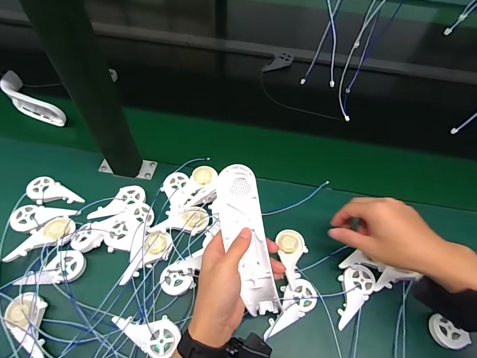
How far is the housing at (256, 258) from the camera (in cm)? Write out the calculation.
Edges: (230, 164), (261, 314)
True span ≈ 19.3 cm
Span in the image = √((261 - 230)² + (314 - 164)²) = 153 px
Focal length ≈ 280 px
Depth = focal length × true span / span in the image = 280 × 19.3 / 153 = 35.3 cm
